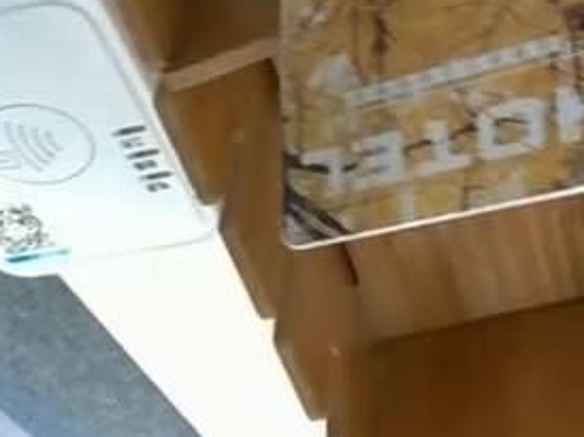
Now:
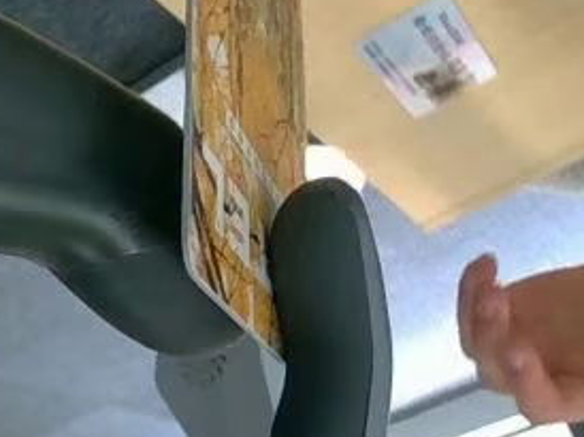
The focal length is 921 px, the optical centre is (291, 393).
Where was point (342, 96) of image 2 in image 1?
out of view
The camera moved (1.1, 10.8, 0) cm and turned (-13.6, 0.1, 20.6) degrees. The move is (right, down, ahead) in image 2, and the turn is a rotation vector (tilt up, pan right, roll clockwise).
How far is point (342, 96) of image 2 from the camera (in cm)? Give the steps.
Same point in image 1: out of view, so can't triangulate
Estimated depth ≈ 50.3 cm
